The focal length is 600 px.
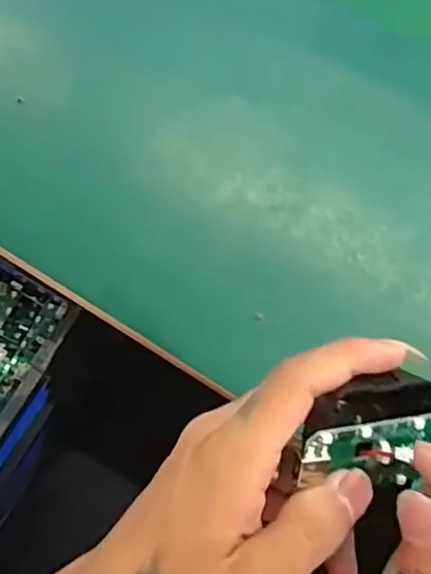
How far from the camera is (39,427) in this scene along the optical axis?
0.507 metres

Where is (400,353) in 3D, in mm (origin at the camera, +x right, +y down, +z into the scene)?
(69, 23, 232)

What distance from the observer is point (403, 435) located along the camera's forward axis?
0.232m

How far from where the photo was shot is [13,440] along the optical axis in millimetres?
482

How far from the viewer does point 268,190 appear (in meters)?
0.409

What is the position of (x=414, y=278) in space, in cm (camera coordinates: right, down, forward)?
(12.9, -0.8, 39.9)

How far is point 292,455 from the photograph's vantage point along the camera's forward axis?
0.224 meters

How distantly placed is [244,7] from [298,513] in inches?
15.41

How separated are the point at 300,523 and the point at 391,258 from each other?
0.223 meters

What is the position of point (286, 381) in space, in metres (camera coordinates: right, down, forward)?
(0.025, 0.032, 0.221)

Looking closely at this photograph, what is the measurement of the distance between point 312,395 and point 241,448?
0.031 metres

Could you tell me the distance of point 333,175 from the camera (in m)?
0.424

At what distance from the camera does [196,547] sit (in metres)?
0.213

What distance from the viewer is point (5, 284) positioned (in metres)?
0.486

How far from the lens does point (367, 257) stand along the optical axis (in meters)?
0.402
